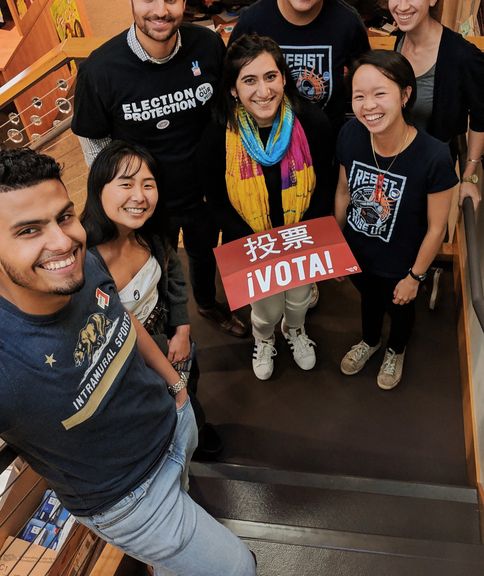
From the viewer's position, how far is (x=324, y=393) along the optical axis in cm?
283

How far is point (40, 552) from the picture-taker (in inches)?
83.4

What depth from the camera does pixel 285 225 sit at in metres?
2.24

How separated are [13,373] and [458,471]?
2067 millimetres

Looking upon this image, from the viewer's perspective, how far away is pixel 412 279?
223cm

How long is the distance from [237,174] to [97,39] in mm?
1177

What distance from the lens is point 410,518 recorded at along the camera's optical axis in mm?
2274

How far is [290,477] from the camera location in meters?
2.50

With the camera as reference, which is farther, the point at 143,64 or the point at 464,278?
the point at 464,278

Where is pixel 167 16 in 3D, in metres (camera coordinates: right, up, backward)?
(-0.26, 0.96, -1.99)

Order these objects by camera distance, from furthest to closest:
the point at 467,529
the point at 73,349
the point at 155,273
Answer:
1. the point at 467,529
2. the point at 155,273
3. the point at 73,349

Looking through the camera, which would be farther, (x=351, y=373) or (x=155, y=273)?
(x=351, y=373)

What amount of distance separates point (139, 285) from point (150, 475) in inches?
23.2

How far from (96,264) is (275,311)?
122 cm

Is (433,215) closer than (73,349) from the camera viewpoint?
No

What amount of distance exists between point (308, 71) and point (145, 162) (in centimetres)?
83

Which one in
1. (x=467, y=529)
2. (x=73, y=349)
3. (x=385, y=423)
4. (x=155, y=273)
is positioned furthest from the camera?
(x=385, y=423)

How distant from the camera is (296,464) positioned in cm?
262

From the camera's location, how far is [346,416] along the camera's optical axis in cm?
274

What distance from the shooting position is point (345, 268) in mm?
2044

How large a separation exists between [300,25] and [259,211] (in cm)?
73

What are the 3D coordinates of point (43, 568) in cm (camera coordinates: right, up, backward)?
(-72, -102, -208)

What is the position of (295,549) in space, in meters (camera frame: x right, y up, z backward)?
(0.20, -0.96, -2.12)
